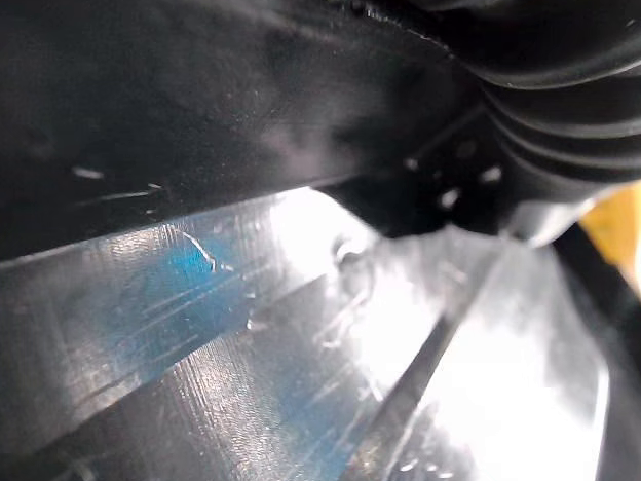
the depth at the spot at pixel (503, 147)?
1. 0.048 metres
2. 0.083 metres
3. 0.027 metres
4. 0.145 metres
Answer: 2. 0.083 metres
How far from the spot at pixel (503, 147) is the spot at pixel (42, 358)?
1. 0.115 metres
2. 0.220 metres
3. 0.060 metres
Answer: 1. 0.115 metres
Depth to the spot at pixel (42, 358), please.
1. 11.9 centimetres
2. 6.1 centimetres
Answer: 2. 6.1 centimetres
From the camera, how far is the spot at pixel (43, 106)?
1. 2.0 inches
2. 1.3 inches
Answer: 1. 2.0 inches
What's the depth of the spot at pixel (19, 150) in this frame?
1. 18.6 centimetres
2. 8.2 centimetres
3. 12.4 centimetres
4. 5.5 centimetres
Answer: 4. 5.5 centimetres
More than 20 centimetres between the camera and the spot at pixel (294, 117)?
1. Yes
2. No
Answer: 2. No
